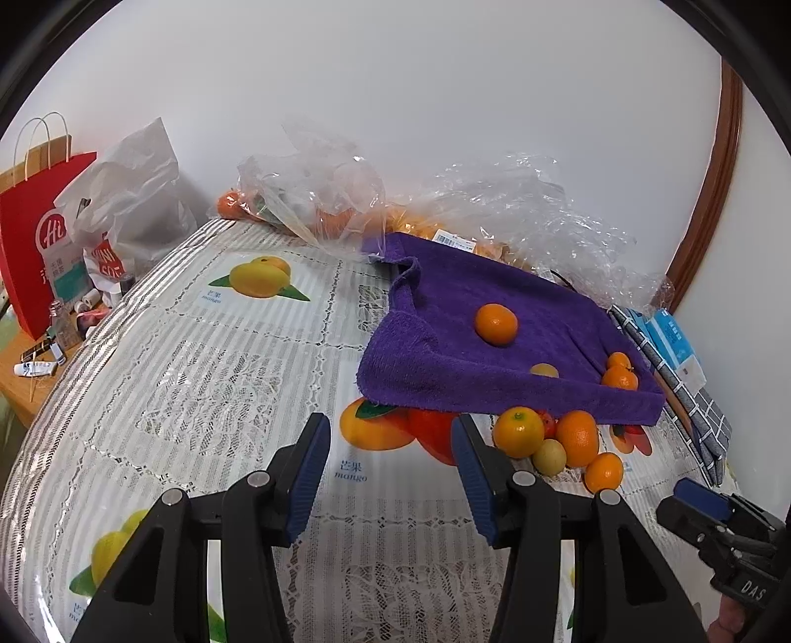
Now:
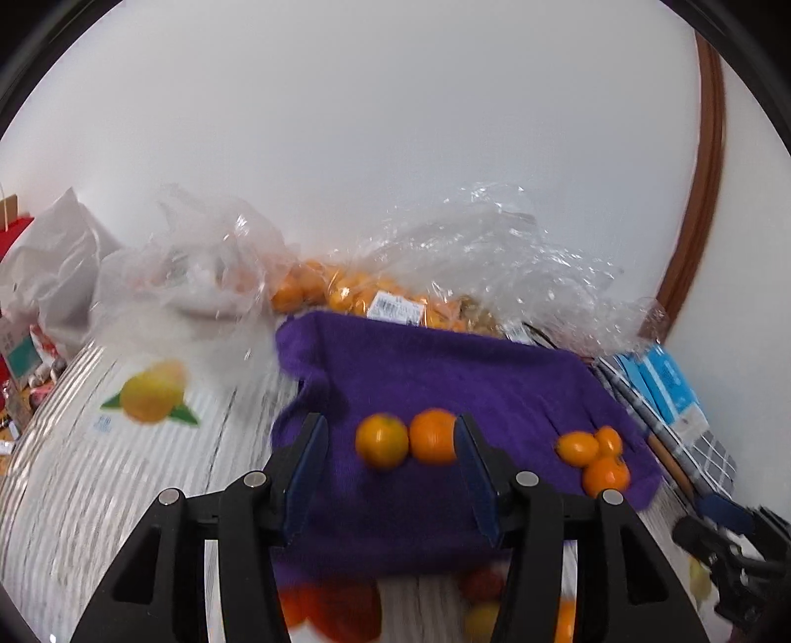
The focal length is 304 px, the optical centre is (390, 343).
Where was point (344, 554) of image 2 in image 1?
[455, 365]
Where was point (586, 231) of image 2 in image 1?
[606, 205]
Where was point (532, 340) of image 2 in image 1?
[558, 282]
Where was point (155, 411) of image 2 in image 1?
[265, 289]
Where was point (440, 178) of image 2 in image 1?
[489, 147]
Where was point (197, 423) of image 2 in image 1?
[306, 298]
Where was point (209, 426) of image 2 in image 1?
[318, 300]
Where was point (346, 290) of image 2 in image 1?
[410, 226]
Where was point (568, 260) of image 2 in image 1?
[589, 224]
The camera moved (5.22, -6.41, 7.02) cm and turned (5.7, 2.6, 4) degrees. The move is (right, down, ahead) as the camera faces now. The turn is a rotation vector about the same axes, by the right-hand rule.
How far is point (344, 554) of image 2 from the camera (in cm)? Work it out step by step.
In image 1: (455, 365)
Lens distortion: too large to triangulate
Depth ≈ 10.9 cm
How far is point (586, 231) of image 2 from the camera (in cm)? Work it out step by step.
In image 1: (606, 205)
Lens distortion: too large to triangulate
Depth ≈ 42.1 cm
